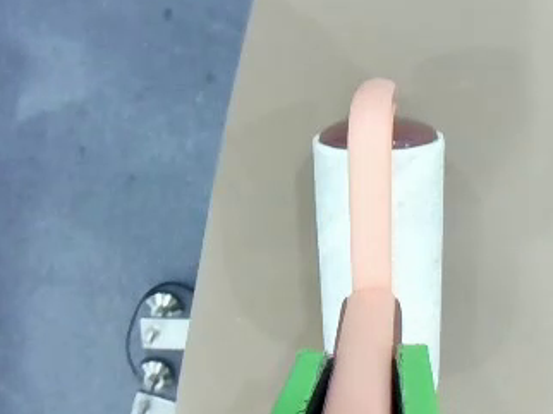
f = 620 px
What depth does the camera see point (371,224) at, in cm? 16.8 cm.
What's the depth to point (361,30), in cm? 22.5 cm.
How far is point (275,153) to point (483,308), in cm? 11.0 cm.
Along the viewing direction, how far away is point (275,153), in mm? 240 mm.
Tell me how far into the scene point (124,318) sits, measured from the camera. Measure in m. 1.261 m.
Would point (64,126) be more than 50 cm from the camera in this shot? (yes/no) Yes.
